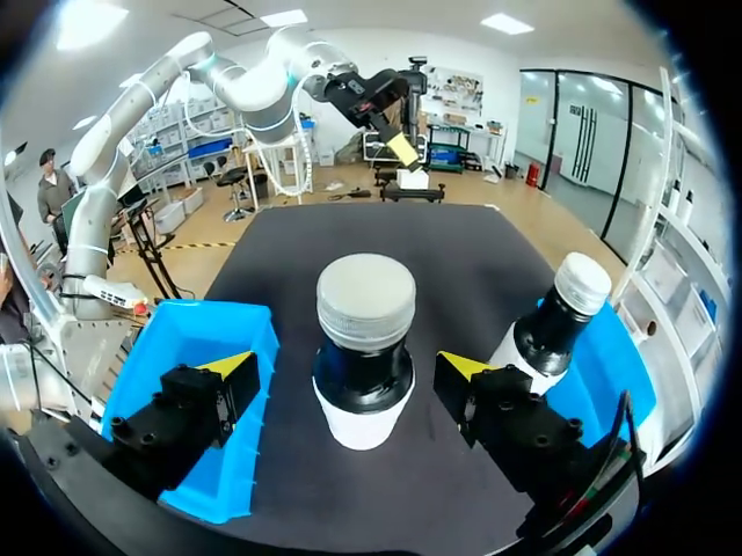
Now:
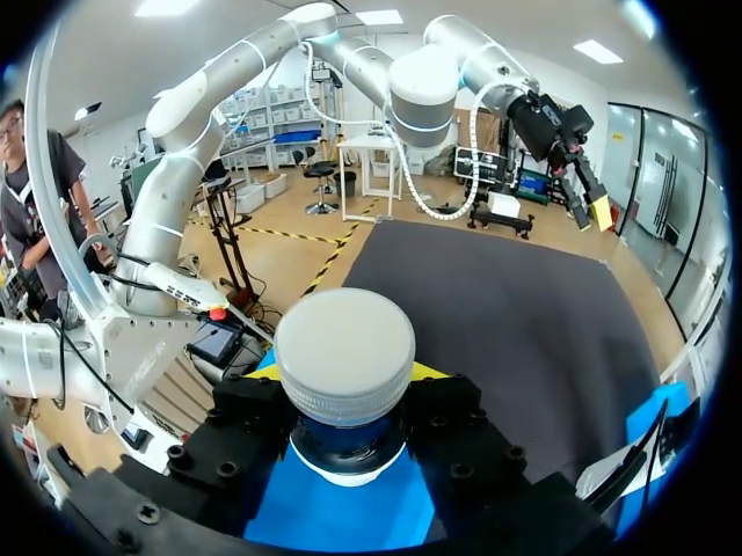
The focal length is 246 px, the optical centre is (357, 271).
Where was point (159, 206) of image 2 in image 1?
[87, 231]
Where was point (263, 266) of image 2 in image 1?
[190, 279]
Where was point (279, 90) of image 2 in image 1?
[190, 104]
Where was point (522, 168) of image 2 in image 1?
[431, 142]
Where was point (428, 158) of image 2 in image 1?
[338, 148]
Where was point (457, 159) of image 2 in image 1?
[365, 144]
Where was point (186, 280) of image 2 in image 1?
[113, 284]
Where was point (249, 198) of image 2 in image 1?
[170, 217]
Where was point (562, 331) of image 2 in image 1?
[422, 266]
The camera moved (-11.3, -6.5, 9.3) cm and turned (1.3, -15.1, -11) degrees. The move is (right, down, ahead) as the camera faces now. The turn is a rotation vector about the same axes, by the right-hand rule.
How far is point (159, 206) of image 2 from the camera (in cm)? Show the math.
Match in image 1: (87, 231)
Lens distortion: too large to triangulate
Estimated depth ~ 30.8 cm
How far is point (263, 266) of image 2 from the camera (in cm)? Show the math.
Match in image 1: (190, 279)
Lens distortion: too large to triangulate
Estimated depth ~ 172.1 cm
